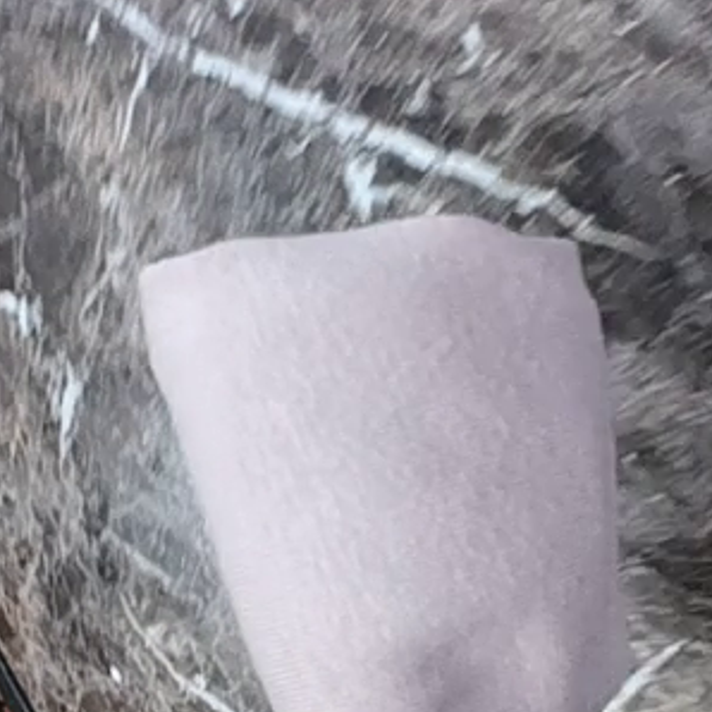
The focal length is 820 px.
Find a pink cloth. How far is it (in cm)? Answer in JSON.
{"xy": [385, 390], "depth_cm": 7.3}
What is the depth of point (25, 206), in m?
0.283
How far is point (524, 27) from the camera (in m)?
0.229
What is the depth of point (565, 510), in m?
0.077
